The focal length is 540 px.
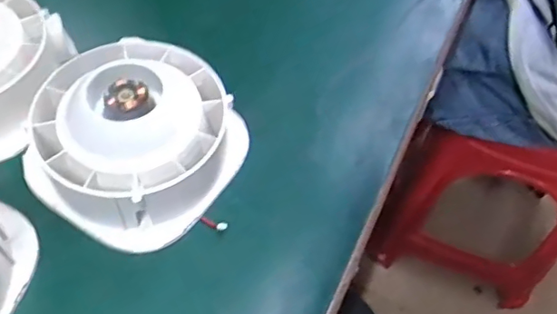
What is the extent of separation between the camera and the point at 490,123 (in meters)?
0.78

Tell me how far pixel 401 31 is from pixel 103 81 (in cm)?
27.8

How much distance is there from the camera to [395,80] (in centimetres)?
46.0

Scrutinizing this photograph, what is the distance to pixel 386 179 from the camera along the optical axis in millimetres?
405

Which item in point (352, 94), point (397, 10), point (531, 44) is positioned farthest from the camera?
point (531, 44)

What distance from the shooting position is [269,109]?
429mm

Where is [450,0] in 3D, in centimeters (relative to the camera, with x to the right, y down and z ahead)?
(16.2, -14.9, 51.2)

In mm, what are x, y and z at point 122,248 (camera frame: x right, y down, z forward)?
(-102, 59, 353)

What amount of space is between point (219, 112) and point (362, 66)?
16.0 centimetres

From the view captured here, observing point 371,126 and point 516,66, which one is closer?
point 371,126

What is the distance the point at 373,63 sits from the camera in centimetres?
47.1

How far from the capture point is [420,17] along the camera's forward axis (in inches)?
19.89

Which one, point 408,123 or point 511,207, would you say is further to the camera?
point 511,207

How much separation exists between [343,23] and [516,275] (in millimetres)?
743

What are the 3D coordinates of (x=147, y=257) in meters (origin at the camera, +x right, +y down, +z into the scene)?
(-0.086, 0.065, 0.353)

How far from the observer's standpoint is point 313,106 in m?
0.43

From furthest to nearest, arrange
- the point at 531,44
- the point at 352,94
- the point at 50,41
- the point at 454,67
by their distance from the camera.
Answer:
the point at 454,67
the point at 531,44
the point at 352,94
the point at 50,41

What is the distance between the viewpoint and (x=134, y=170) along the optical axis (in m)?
0.34

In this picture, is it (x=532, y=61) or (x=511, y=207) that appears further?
(x=511, y=207)

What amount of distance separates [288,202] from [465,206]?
3.238 feet

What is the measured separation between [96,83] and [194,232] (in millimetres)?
118

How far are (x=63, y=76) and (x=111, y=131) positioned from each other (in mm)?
63

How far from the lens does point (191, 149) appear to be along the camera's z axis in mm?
346
